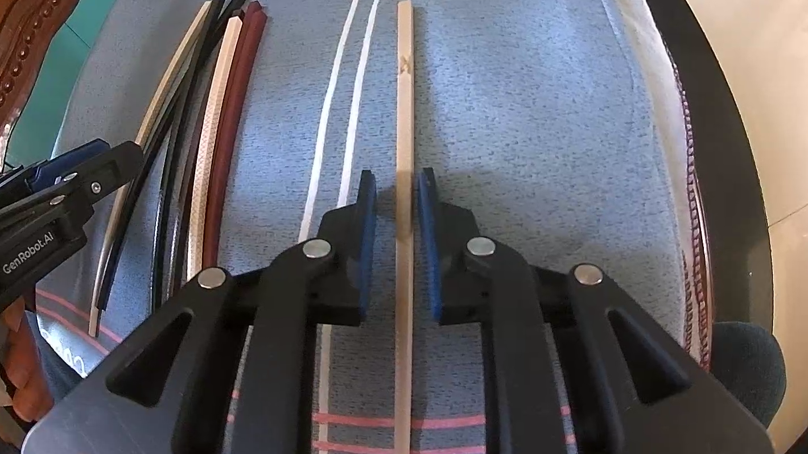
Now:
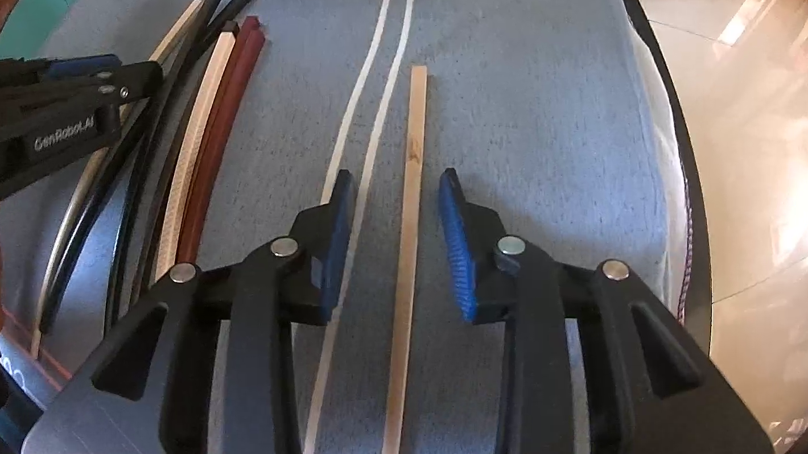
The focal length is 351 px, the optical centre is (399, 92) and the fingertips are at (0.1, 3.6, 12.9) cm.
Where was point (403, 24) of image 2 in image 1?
out of view
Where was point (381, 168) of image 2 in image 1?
[368, 91]
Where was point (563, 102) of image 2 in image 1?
[525, 10]
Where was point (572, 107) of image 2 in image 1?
[535, 12]
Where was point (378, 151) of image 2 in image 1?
[365, 78]
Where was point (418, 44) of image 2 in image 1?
out of view
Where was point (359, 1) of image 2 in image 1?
out of view
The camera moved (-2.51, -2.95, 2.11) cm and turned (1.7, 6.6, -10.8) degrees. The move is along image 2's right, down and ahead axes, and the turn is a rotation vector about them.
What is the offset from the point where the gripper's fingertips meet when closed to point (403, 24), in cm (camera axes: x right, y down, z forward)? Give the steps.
Match in image 1: out of view, so can't triangulate
Depth by eye ≈ 17.3 cm
Right of the camera = (x - centre x) * depth / focal length = (403 - 399) * 17.3 / 351 = 0.2 cm
Down from the camera = (y - centre y) * depth / focal length = (24 - 92) * 17.3 / 351 = -3.4 cm
Offset = (right, down, depth) - fingertips = (0.2, -3.4, 17.3) - (0.1, 3.6, 12.9) = (0.1, -7.0, 4.4) cm
Between the fingers? no
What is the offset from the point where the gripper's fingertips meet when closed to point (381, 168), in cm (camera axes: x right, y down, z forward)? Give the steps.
Match in image 1: (368, 91)
Lens distortion: small
Corrected for the turn = (368, 91) rotated by (-1.7, -6.6, 10.8) degrees = (327, 92)
Disparity in y = 92 - 168 = -76 px
Pixels from centre = 92 - 92 = 0 px
Depth = (focal length * move down - pixels from centre * move ahead) / disparity = (351 * (-2.95) - 0 * 2.11) / (-76) = (-1035.45 - 0) / (-76) = -1035.45 / (-76) = 13.6 cm
Right of the camera = (x - centre x) * depth / focal length = (381 - 399) * 13.6 / 351 = -0.7 cm
Down from the camera = (y - centre y) * depth / focal length = (168 - 92) * 13.6 / 351 = 2.9 cm
Offset = (right, down, depth) - fingertips = (-0.7, 2.9, 13.6) - (0.1, 3.6, 12.9) = (-0.8, -0.7, 0.7) cm
Between the fingers? maybe
